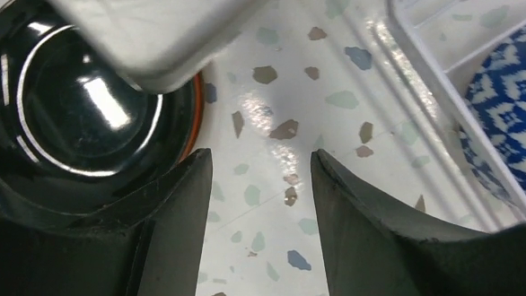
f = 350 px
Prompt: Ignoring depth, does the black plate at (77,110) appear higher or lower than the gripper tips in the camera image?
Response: higher

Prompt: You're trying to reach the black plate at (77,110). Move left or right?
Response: left

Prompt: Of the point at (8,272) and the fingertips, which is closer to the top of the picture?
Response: the fingertips

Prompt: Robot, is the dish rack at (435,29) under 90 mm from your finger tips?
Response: nope

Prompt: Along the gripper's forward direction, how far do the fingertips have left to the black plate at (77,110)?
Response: 0.075 m

